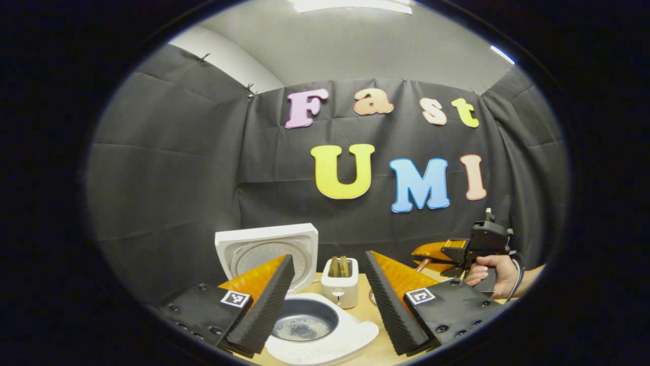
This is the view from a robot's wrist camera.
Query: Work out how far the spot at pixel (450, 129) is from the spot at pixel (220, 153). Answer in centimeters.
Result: Roughly 125.6 cm.
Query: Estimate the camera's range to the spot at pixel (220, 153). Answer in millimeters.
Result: Roughly 709 mm.
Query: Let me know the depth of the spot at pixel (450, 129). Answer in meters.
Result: Roughly 0.653 m.
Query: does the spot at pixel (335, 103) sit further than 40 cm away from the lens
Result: Yep.
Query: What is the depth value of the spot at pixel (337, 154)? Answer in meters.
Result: Roughly 0.759 m.
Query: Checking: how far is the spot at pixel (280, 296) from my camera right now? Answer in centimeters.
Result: Roughly 9.1 cm.
